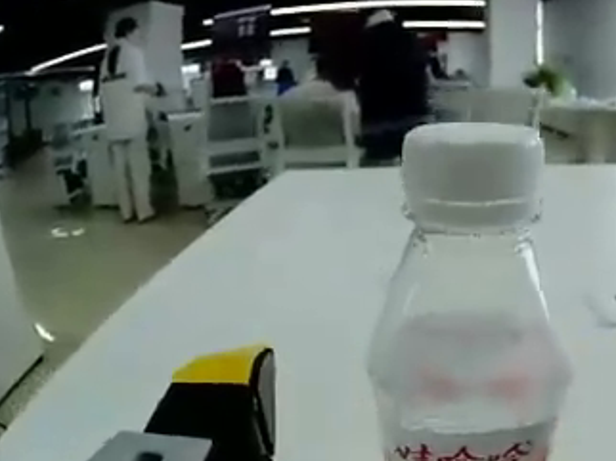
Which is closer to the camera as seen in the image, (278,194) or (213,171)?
(278,194)

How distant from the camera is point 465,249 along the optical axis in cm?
8.2

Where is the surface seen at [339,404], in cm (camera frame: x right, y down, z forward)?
(1.3, 11.0, 24.4)

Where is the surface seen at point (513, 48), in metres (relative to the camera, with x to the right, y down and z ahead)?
(2.660, -2.471, 4.548)

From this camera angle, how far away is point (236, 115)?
2629 millimetres

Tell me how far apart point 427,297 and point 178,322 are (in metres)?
0.32

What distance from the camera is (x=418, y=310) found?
0.288ft

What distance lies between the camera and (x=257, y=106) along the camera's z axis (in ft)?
8.33

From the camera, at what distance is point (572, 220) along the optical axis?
44.9cm

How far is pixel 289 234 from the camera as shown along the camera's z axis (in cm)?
53.9

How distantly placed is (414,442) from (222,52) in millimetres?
3451

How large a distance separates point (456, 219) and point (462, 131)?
1.9cm

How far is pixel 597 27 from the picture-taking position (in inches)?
141.78

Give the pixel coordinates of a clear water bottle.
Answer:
[465, 372]

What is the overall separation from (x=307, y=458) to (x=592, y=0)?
5779mm

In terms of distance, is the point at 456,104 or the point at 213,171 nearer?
the point at 456,104

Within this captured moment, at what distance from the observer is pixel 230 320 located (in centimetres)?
35.5

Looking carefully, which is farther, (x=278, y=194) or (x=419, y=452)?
(x=278, y=194)
